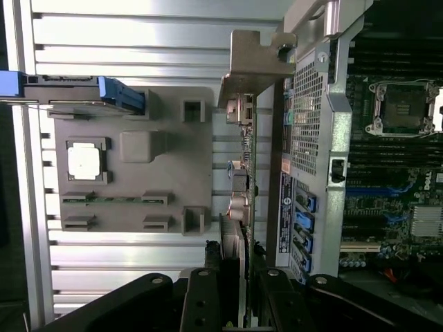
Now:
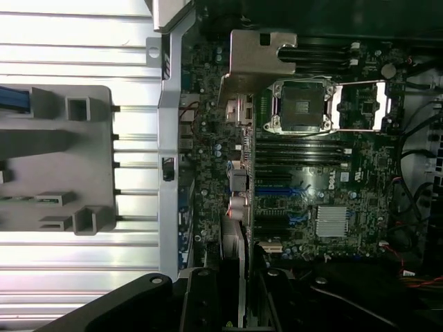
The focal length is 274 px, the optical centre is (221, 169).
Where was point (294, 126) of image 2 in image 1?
[395, 128]
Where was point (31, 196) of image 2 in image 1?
[132, 196]
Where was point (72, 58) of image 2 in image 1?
[176, 60]
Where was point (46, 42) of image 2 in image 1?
[151, 44]
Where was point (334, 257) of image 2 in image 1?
[428, 257]
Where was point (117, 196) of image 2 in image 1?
[213, 197]
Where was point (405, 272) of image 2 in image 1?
out of view
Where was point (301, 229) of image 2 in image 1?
[395, 229]
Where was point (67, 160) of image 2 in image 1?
[168, 161]
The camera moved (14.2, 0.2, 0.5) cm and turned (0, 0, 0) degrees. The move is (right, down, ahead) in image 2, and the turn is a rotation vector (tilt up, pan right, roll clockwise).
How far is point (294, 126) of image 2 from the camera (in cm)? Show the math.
In image 1: (395, 128)
Lens distortion: small
With the camera's turn undone = (395, 128) rotated by (0, 0, 0) degrees = (395, 128)
Shift in x = 395 - 294 = 101 px
Pixels from centre = 395 - 221 = 174 px
Depth = (focal length × move right - pixels from centre × move ahead) / shift = (274 × 14.2 - 174 × 0.5) / 101 = (3890.8 - 87) / 101 = 3803.8 / 101 = 37.7 cm
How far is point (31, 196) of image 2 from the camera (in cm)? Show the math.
In image 1: (132, 196)
Lens distortion: small
With the camera's turn undone = (132, 196) rotated by (0, 0, 0) degrees = (132, 196)
Shift in x = 132 - 31 = 101 px
Pixels from centre = 132 - 221 = -89 px
Depth = (focal length × move right - pixels from centre × move ahead) / shift = (274 × 14.2 - (-89) × 0.5) / 101 = (3890.8 - (-44.5)) / 101 = 3935.3 / 101 = 39.0 cm
